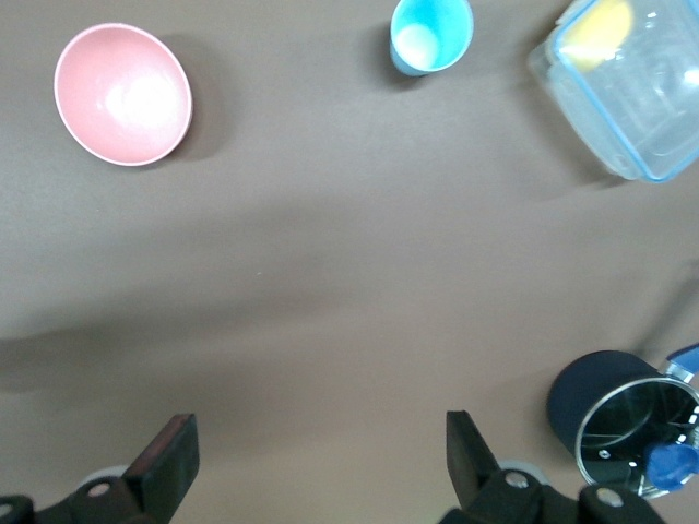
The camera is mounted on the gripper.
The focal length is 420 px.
How far must I push the gripper forward so the fingertips line up with the sky-blue cup at (x=430, y=30)? Use a full sentence. The sky-blue cup at (x=430, y=30) lies ahead of the gripper tips, along the gripper axis, by 0.331 metres.
Work out how far left or right the sky-blue cup at (x=430, y=30) is from the claw. Use a full sentence. Relative to the jaws, the side-to-side position of the sky-blue cup at (x=430, y=30) is 0.100 metres right.
how about the sky-blue cup at (x=430, y=30), up or down from the tool axis in the gripper cam? Use a full sentence. Pointing the TCP at the sky-blue cup at (x=430, y=30) means moving it in the image up.
